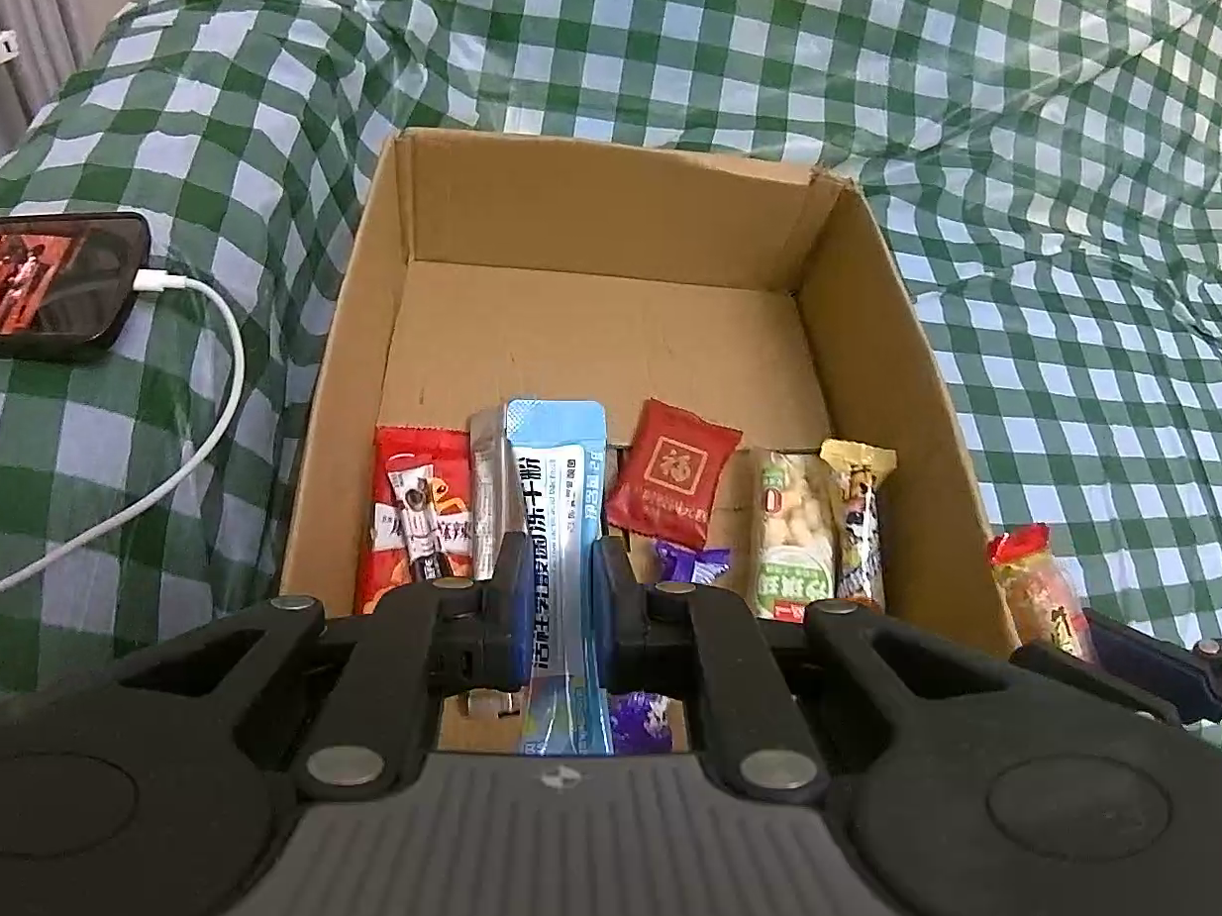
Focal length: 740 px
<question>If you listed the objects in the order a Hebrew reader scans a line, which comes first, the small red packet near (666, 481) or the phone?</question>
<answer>the small red packet</answer>
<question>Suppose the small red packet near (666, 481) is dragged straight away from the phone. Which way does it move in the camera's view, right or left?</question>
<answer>right</answer>
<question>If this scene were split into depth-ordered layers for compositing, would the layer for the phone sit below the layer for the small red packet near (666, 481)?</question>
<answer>no</answer>
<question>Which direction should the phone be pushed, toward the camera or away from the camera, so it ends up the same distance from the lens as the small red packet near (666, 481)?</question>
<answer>away from the camera</answer>
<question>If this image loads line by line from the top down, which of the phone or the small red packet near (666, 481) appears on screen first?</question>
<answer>the phone</answer>
